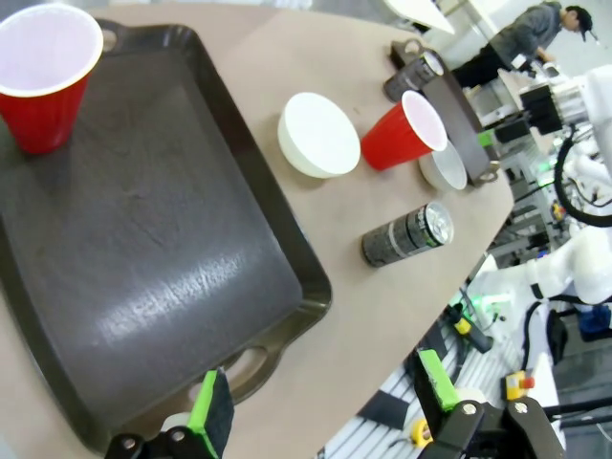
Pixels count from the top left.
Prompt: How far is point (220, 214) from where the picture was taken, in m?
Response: 0.342 m, roughly.

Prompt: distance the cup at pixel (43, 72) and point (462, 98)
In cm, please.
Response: I'd say 97.5 cm.

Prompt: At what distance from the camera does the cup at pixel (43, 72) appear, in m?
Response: It's 0.218 m away.

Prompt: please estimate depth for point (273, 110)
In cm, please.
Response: Maybe 43.8 cm.

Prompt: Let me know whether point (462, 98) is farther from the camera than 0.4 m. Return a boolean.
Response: True

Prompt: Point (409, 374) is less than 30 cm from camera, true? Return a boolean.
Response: False

